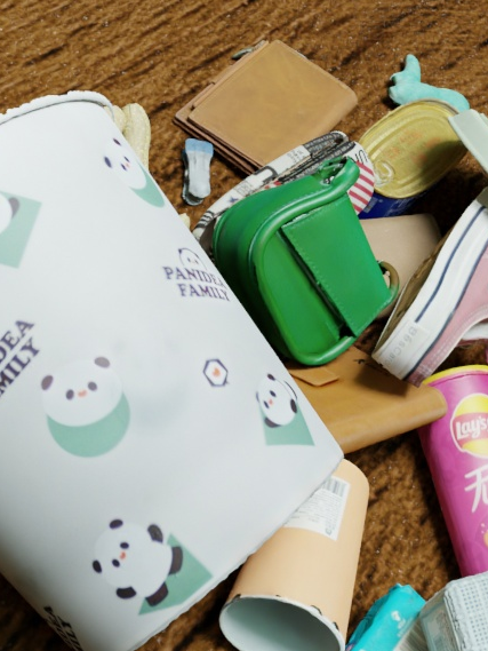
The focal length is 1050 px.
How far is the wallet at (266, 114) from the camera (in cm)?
89.4
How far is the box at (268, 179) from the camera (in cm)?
80.5
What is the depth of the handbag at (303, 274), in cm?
75.9
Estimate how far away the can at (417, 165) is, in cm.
92.2
